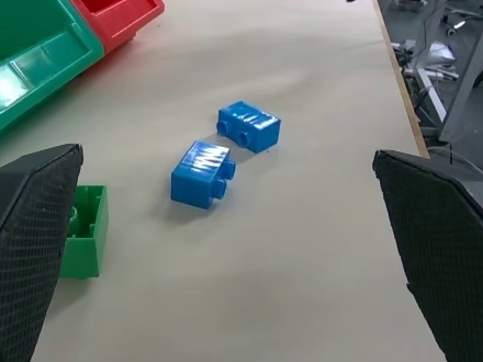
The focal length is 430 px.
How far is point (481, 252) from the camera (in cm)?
6.4
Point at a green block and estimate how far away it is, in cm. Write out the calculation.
Pixel: (85, 245)
Edges: (79, 279), (95, 187)
Apparent size = √((95 − 79)² + (279 − 187)²) = 93 px
Real size ≈ 3.5 cm
Depth = focal length × real size / apparent size = 430 × 3.5 / 93 = 16.2 cm
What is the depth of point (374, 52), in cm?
38.5
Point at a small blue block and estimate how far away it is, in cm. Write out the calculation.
Pixel: (250, 127)
Edges: (218, 112), (277, 140)
Apparent size = √((277 − 218)² + (140 − 112)²) = 65 px
Real size ≈ 3.8 cm
Depth = focal length × real size / apparent size = 430 × 3.8 / 65 = 25.1 cm
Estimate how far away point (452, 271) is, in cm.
7.1
